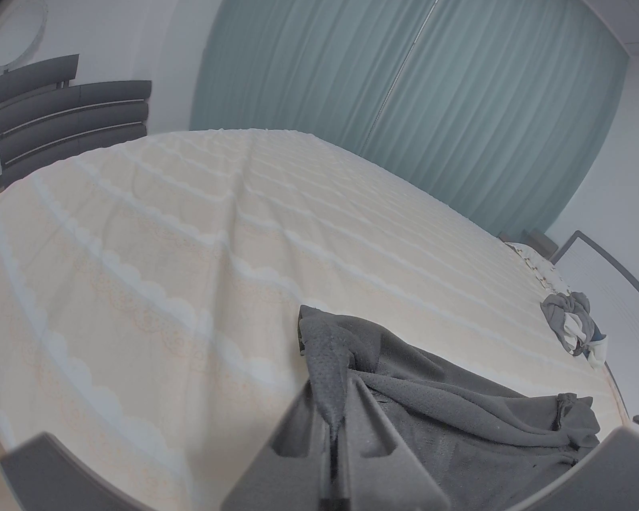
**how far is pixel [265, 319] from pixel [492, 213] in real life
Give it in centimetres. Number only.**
187

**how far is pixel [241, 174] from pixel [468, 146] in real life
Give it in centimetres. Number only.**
158

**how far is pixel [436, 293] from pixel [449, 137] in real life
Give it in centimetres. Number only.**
147

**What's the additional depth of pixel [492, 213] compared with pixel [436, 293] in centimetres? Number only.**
105

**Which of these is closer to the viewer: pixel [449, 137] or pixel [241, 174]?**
pixel [241, 174]

